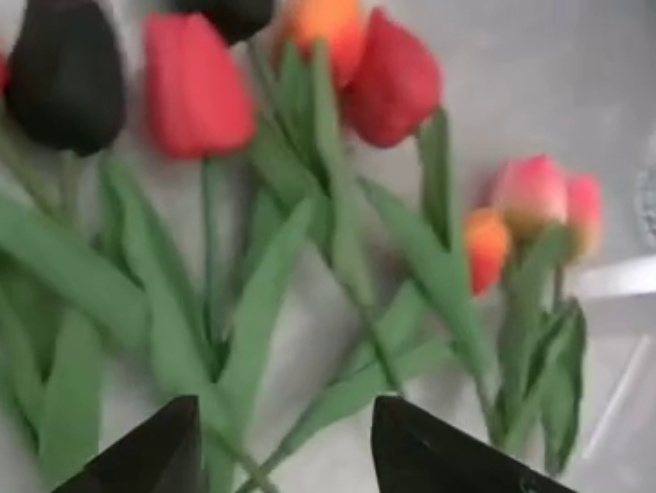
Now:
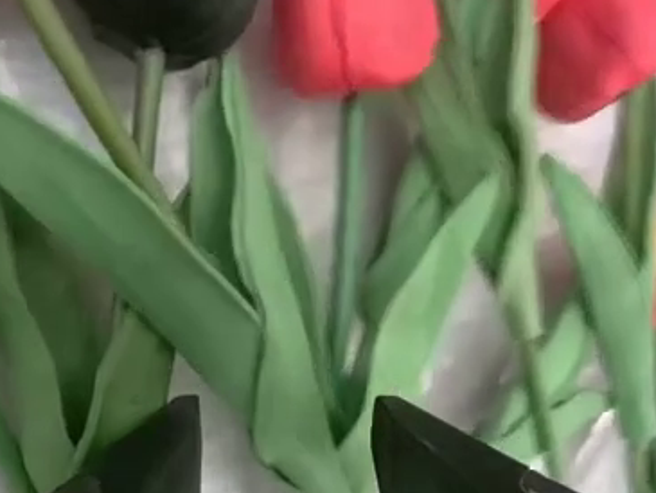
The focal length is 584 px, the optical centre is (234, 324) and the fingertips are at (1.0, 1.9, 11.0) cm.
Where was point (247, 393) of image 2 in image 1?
[143, 345]
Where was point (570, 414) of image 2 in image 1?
[416, 359]
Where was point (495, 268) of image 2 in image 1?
[329, 258]
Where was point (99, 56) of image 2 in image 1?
[35, 154]
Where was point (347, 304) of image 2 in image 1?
[218, 291]
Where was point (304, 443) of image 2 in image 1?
[188, 377]
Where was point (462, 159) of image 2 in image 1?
[289, 187]
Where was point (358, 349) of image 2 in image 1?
[229, 320]
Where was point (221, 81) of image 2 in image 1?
[109, 163]
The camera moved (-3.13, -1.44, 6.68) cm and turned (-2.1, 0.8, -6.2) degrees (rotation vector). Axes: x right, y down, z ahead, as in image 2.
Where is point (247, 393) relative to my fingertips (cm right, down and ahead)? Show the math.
Match in image 1: (143, 345)
Lens distortion: small
Without the rotation = (143, 345) rotated by (2.1, -0.8, 6.2) degrees = (134, 313)
Parallax in x = 134 - 247 = -113 px
Pixels from centre = 134 - 234 = -100 px
Depth = (focal length * move right - pixels from centre * move ahead) / parallax = (584 * (-3.13) - (-100) * 6.68) / (-113) = (-1827.92 - (-668)) / (-113) = -1159.92 / (-113) = 10.3 cm
Right of the camera = (x - centre x) * depth / focal length = (247 - 234) * 10.3 / 584 = 0.2 cm
Down from the camera = (y - centre y) * depth / focal length = (393 - 324) * 10.3 / 584 = 1.2 cm
Offset = (right, down, depth) - fingertips = (0.2, 1.2, 10.3) - (1.0, 1.9, 11.0) = (-0.8, -0.7, -0.7) cm
Between the fingers? yes
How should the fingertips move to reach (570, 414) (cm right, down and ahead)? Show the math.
Match in image 1: (416, 359)
Lens distortion: small
Without the rotation = (416, 359) rotated by (2.1, -0.8, 6.2) degrees = (403, 356)
Parallax in x = 403 - 570 = -167 px
Pixels from centre = 403 - 234 = 169 px
Depth = (focal length * move right - pixels from centre * move ahead) / parallax = (584 * (-3.13) - 169 * 6.68) / (-167) = (-1827.92 - 1128.92) / (-167) = -2956.84 / (-167) = 17.7 cm
Right of the camera = (x - centre x) * depth / focal length = (570 - 234) * 17.7 / 584 = 10.2 cm
Down from the camera = (y - centre y) * depth / focal length = (414 - 324) * 17.7 / 584 = 2.7 cm
Offset = (right, down, depth) - fingertips = (10.2, 2.7, 17.7) - (1.0, 1.9, 11.0) = (9.2, 0.8, 6.7) cm
Between the fingers? no
